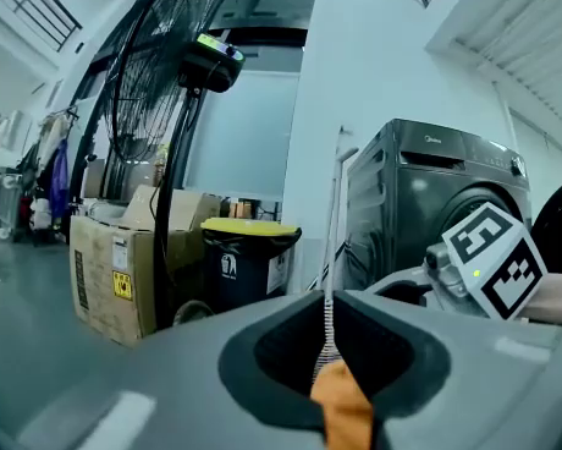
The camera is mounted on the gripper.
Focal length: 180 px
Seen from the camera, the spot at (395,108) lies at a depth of 39.8 in.
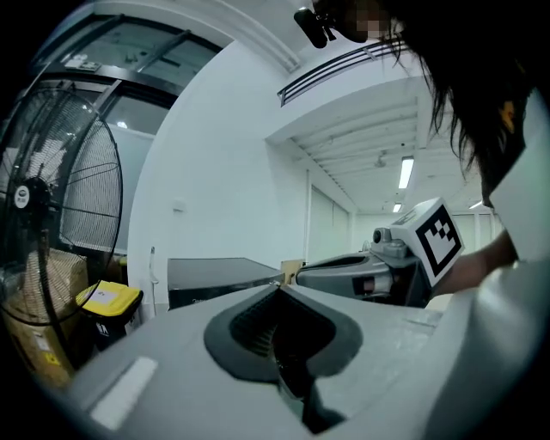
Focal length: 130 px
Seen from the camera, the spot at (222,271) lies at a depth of 24.9 in.
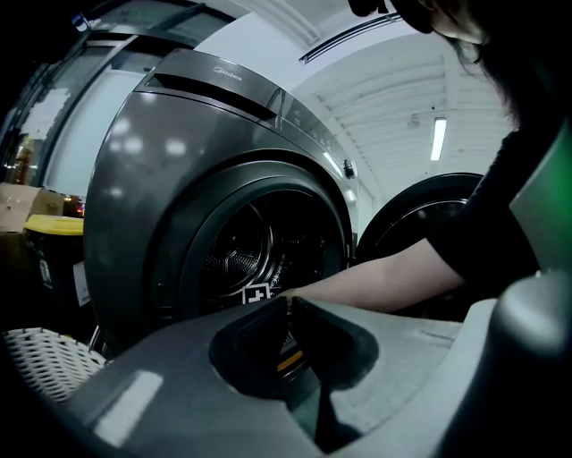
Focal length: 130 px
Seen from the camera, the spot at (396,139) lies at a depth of 78.3 in.
